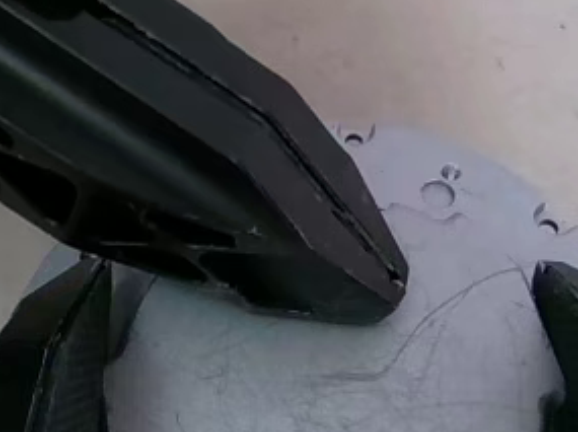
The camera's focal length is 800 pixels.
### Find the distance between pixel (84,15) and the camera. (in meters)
0.082 meters

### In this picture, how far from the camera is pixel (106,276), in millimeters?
100 millimeters

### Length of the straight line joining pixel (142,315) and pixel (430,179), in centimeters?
4.3 centimeters

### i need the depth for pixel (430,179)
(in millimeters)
111 millimeters

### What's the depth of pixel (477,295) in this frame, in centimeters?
10.3 centimeters

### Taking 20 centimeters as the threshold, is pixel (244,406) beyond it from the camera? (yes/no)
no

